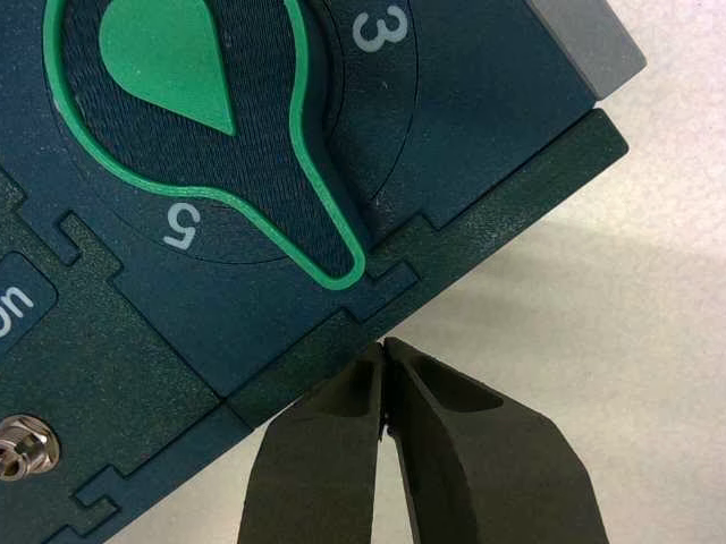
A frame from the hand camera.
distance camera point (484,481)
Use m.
Roughly 0.071 metres
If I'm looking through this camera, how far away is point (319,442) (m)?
Roughly 0.077 metres
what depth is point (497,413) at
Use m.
Roughly 0.088 metres
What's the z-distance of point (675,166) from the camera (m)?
Roughly 0.165 metres
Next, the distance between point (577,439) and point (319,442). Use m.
Roughly 0.153 metres
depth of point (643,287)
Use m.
Roughly 0.177 metres
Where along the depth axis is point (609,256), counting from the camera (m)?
Roughly 0.175 metres
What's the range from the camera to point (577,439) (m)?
Roughly 0.193 metres
